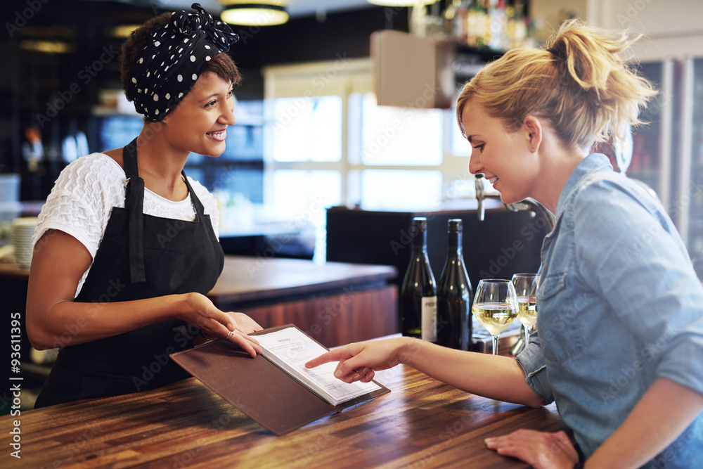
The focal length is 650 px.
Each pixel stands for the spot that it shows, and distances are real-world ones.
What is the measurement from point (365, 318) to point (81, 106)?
4175mm

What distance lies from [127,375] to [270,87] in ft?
21.0

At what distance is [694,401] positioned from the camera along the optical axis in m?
0.88

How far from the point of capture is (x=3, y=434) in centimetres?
106

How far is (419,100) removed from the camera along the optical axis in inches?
124

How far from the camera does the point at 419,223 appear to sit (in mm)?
1719

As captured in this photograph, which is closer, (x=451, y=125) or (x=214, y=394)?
(x=214, y=394)

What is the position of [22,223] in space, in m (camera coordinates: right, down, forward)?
(-1.44, -0.05, 2.85)

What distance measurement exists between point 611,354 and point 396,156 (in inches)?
224

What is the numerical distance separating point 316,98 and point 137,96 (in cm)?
578

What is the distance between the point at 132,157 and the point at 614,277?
1107 millimetres

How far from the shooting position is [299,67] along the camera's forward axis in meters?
7.23

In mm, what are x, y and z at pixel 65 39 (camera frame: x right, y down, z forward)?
(-2623, -1790, 5953)

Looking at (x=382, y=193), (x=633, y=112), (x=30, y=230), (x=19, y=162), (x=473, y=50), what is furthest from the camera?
(x=382, y=193)

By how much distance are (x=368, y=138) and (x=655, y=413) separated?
605cm

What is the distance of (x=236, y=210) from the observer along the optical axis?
606 cm

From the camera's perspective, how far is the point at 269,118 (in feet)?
25.0

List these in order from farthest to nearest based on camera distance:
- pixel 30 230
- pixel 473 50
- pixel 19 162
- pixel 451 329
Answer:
pixel 19 162 > pixel 473 50 > pixel 30 230 > pixel 451 329

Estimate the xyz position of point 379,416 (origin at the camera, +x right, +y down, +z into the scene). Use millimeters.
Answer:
(53, 338, 1208)

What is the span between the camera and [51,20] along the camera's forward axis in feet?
19.3

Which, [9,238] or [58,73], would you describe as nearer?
[9,238]

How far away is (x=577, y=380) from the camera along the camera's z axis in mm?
1073
